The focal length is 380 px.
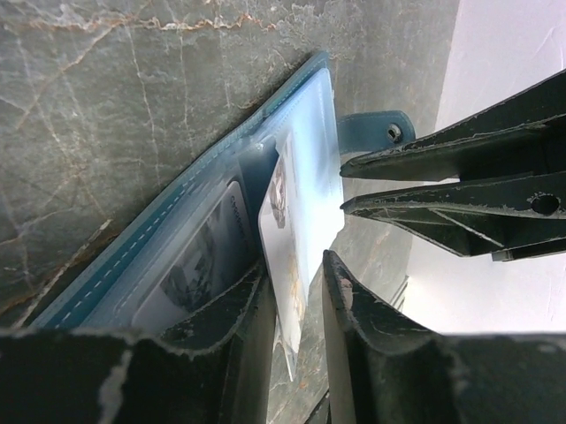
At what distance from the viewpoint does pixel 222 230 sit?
113mm

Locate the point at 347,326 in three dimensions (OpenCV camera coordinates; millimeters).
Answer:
(13, 24, 79)

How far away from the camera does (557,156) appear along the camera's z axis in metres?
0.158

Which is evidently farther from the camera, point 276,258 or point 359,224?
point 359,224

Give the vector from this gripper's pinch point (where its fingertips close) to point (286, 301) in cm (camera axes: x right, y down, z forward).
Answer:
(-0.4, 1.6, -0.1)

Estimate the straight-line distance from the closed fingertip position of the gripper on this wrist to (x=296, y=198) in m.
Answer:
0.025

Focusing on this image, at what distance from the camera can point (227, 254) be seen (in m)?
0.117

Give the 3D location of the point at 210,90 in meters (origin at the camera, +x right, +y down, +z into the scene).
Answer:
(-0.021, -0.036, 0.115)

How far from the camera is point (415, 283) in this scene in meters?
0.689

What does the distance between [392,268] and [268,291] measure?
40.5 cm

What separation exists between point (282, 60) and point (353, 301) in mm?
98

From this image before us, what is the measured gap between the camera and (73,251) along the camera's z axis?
3.40 inches

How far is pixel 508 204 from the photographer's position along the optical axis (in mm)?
147

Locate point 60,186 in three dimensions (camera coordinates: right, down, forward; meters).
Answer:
(-0.046, -0.005, 0.081)

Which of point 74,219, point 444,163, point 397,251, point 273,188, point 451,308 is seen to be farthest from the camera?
point 451,308

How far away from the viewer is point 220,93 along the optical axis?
4.69 inches

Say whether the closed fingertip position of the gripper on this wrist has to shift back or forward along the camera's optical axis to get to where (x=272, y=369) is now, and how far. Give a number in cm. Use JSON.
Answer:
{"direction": "forward", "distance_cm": 5.2}

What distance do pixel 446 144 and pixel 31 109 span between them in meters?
0.153

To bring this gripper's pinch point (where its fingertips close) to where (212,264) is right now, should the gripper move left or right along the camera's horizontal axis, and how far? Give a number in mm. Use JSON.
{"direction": "left", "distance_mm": 26}

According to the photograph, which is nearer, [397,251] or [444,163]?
[444,163]

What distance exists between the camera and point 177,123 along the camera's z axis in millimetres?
106

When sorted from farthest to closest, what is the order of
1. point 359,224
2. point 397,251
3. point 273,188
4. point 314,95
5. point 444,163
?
point 397,251 → point 359,224 → point 444,163 → point 314,95 → point 273,188

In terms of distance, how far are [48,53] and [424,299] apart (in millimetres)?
710

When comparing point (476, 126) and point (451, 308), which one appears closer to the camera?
point (476, 126)

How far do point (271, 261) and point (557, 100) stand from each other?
13.1 centimetres

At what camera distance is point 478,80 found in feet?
1.960
